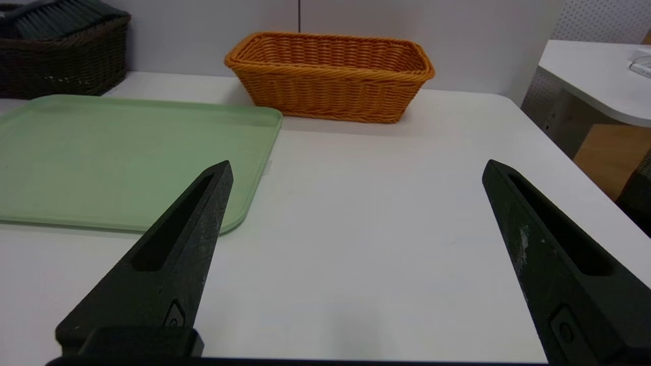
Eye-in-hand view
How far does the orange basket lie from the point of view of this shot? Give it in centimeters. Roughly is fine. 43 cm.
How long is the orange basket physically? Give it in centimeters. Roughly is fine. 26 cm.
